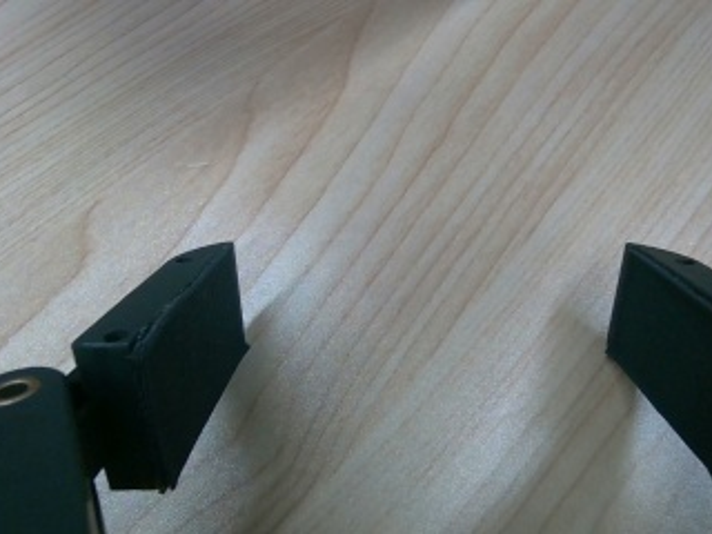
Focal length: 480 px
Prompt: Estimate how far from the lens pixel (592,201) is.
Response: around 11.6 centimetres

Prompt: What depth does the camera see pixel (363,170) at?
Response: around 12.4 centimetres

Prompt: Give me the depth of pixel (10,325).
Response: around 11.1 centimetres

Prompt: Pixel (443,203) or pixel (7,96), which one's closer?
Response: pixel (443,203)

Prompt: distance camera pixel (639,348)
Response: around 8.2 centimetres

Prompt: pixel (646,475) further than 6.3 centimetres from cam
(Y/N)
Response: Y

